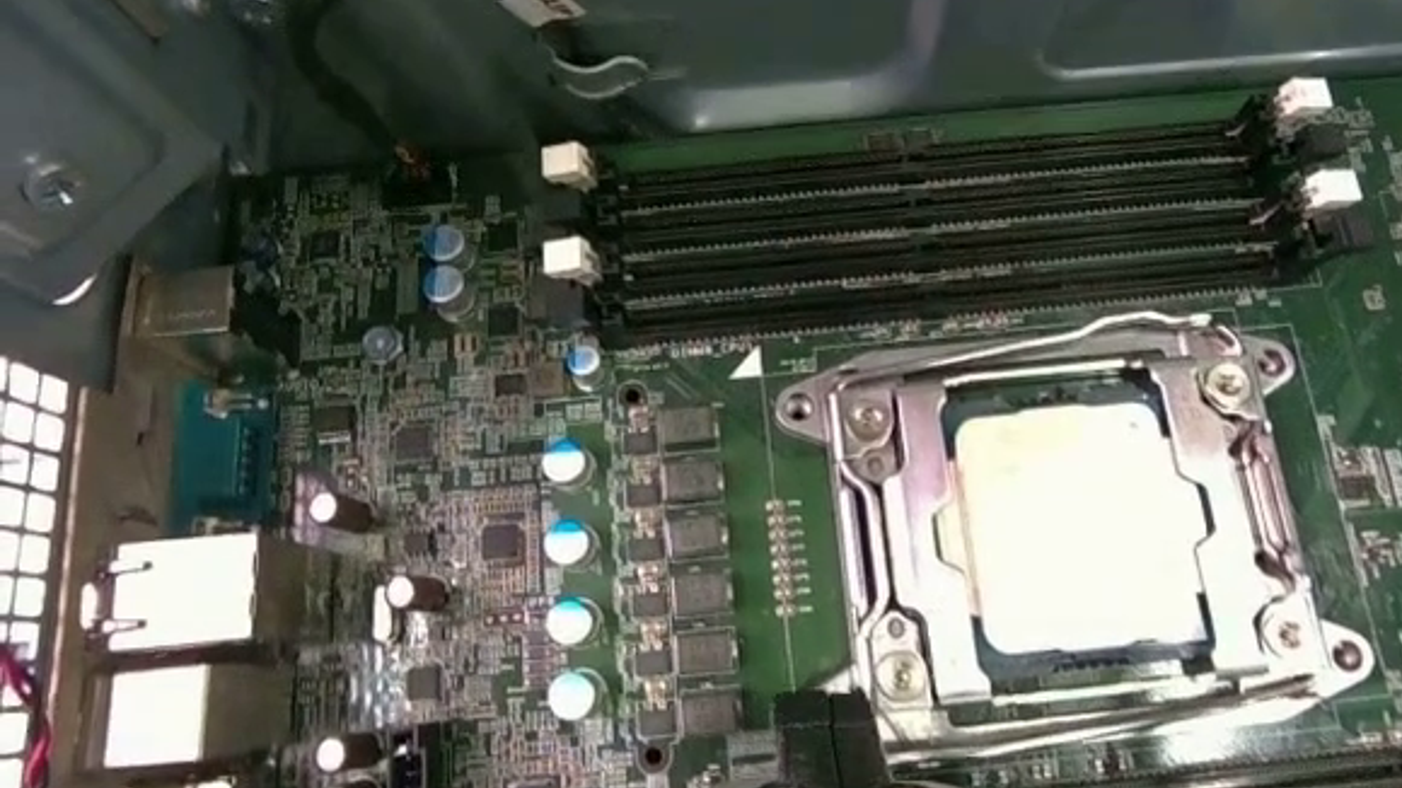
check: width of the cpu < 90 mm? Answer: Yes.
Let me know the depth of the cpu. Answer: Roughly 172 mm.
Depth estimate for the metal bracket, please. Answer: Roughly 174 mm.
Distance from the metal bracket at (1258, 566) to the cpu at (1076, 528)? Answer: Roughly 35 mm.
